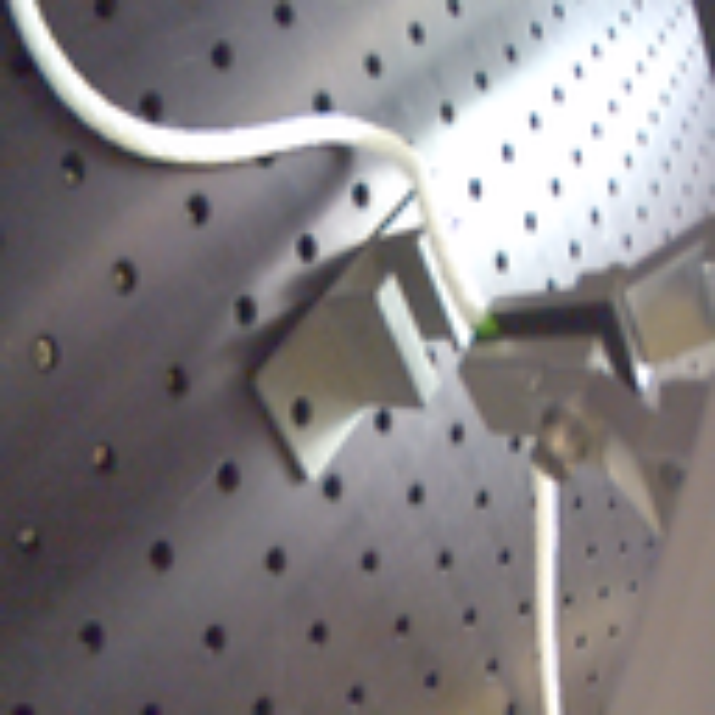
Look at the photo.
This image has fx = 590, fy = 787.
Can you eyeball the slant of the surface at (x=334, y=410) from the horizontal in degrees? 0°
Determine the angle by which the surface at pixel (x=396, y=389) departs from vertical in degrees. 3°
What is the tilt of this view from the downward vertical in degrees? 37°
